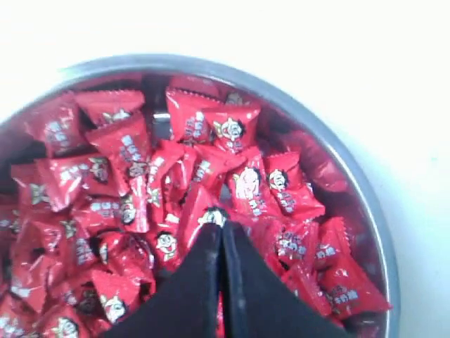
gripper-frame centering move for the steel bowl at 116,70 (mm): 47 to the left and 52 up
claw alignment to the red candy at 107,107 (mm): 54 to the left and 35 up
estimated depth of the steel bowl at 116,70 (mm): 157
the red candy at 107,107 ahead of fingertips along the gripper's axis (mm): 60
